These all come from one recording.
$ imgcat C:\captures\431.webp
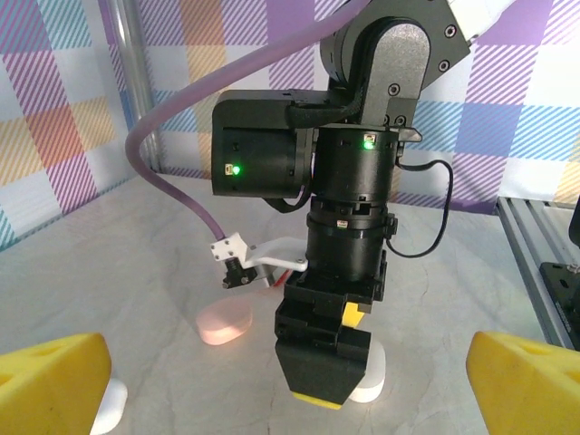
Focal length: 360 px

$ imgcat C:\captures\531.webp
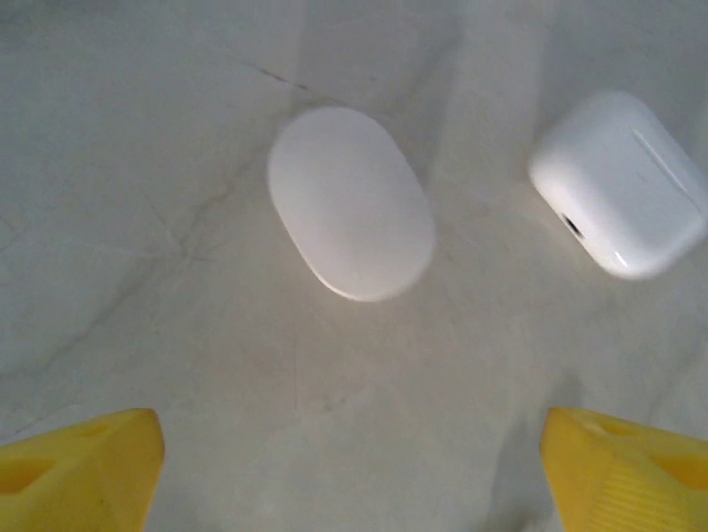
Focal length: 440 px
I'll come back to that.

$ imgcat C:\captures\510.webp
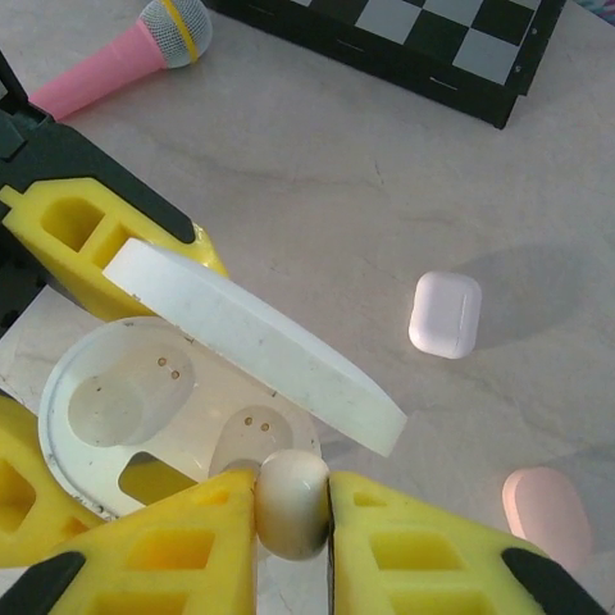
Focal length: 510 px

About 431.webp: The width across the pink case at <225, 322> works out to 0.057 meters.
